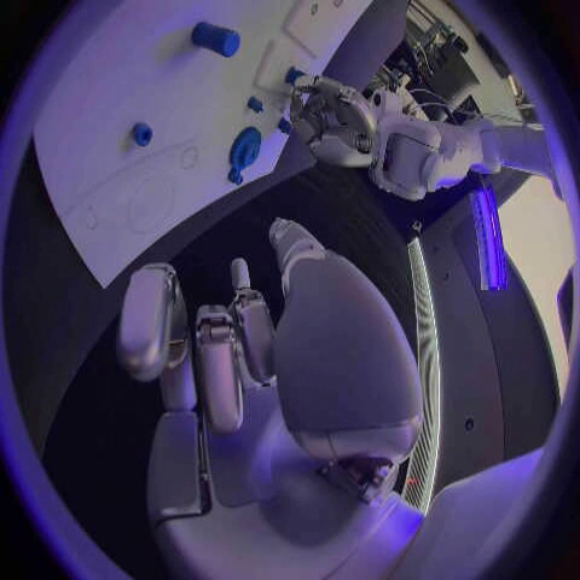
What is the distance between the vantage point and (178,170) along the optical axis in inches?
5.75

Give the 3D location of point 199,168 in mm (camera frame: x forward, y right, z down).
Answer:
(175, -111, -127)

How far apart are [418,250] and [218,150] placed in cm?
287.9

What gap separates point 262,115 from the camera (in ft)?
0.639

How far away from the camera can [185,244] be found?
266 mm

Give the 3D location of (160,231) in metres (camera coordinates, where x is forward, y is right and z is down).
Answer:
(0.178, -0.168, -0.063)

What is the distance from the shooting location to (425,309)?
1.446m

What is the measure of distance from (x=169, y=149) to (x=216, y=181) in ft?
0.362

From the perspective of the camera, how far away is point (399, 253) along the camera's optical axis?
1871 mm

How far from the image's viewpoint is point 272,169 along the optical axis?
14.35 inches

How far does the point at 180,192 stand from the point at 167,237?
72 mm

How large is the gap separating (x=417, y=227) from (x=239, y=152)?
3.039 metres

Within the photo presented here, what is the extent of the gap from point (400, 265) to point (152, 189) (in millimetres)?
2268

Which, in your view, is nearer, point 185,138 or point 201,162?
point 185,138

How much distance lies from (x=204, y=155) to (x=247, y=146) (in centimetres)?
6.9

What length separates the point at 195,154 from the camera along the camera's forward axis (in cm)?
15.1

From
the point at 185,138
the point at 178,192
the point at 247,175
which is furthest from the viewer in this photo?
the point at 247,175

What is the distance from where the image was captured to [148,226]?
154mm

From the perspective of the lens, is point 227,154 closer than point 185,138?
No

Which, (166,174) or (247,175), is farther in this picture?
(247,175)

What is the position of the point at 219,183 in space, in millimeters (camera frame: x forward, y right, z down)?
(232, -106, -138)

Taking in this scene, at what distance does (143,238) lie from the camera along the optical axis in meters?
0.156

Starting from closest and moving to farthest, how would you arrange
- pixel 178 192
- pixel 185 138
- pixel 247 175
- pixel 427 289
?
pixel 185 138 → pixel 178 192 → pixel 247 175 → pixel 427 289
